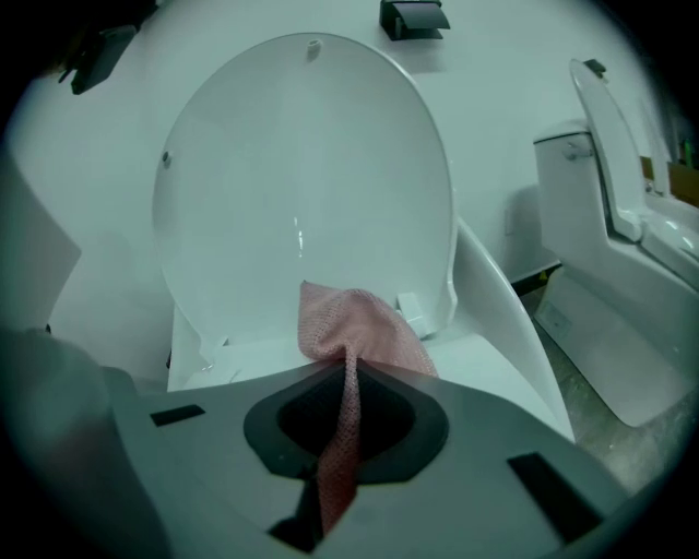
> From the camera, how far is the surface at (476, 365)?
around 8.1 cm
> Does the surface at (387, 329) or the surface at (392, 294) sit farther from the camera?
the surface at (392, 294)
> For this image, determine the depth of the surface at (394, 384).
around 7.2 cm
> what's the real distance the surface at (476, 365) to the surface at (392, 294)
around 8.4 cm
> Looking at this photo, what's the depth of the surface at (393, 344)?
around 11.3 cm
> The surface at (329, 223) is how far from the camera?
around 14.2 cm
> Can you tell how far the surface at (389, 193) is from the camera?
around 12.2 cm
